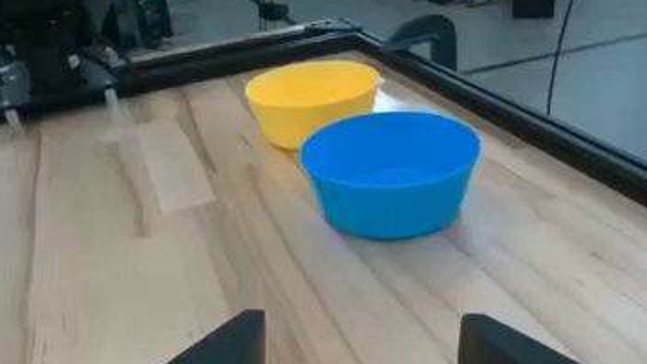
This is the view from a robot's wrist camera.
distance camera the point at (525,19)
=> ~4.207 m
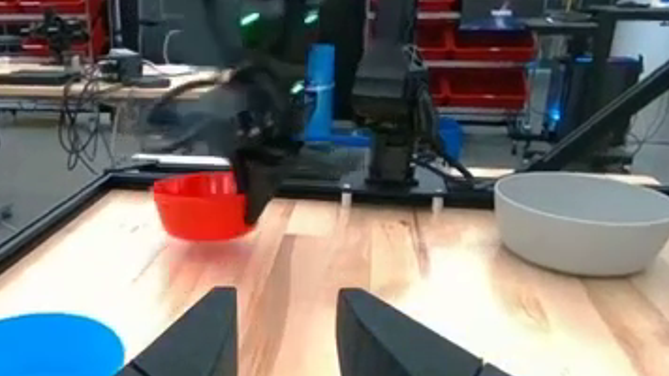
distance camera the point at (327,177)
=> ~0.829 m
